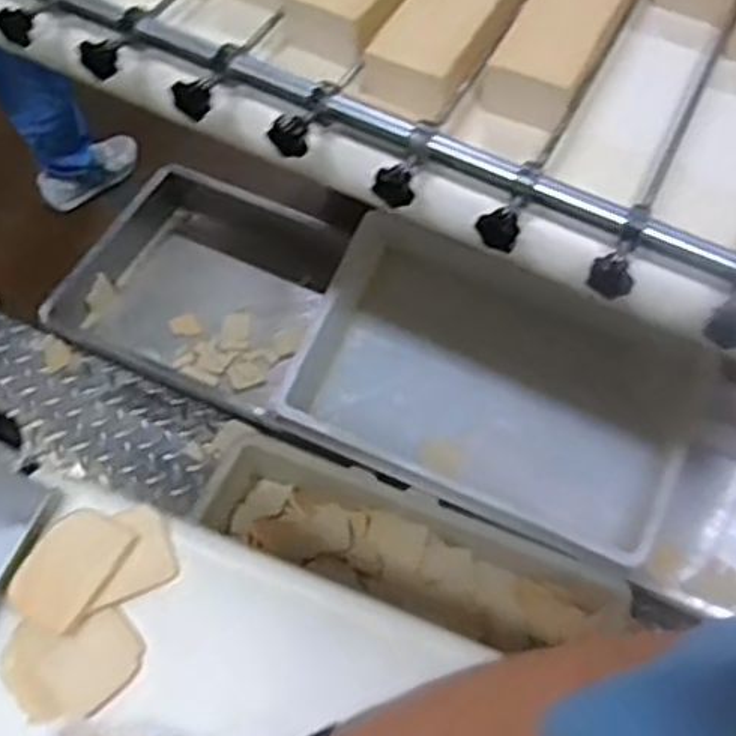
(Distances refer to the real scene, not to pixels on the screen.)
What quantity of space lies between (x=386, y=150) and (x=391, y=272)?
0.957 metres

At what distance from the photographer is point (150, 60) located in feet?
2.722

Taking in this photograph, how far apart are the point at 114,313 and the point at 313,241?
411 millimetres

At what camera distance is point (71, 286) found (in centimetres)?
171.2

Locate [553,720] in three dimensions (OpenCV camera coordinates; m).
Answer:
(0.069, 0.129, 0.331)

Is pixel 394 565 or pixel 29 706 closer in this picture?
pixel 29 706

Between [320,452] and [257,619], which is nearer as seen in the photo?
[257,619]

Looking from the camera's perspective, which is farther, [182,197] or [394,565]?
[182,197]

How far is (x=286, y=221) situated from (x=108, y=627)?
4.209 feet

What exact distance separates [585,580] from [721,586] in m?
0.307

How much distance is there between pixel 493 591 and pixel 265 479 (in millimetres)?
427

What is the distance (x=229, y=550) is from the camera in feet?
2.084

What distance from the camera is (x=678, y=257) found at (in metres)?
0.659

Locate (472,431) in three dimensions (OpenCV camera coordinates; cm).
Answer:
(20.1, 12.0, 168.2)

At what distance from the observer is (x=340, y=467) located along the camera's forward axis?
1.472 meters

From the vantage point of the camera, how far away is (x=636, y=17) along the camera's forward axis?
2.774 feet

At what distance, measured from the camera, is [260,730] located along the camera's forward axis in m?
0.595

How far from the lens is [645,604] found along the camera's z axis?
4.722 ft

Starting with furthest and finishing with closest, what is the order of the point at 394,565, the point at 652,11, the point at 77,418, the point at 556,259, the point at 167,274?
the point at 167,274 > the point at 77,418 > the point at 394,565 > the point at 652,11 > the point at 556,259

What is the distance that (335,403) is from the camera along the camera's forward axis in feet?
5.438

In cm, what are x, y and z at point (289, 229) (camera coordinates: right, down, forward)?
(-15.9, -28.5, 180.5)

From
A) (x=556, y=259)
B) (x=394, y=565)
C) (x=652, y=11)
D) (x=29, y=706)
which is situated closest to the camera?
(x=29, y=706)

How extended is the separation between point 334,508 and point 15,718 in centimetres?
86.2
